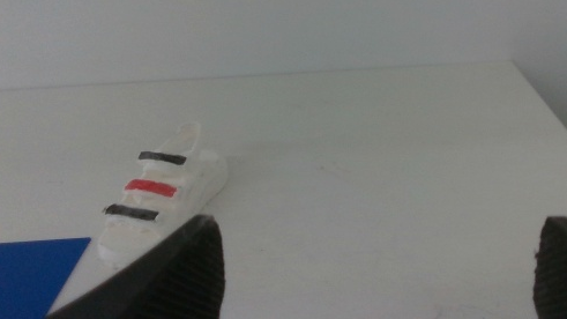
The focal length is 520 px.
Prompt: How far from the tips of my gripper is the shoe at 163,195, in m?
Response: 0.300m

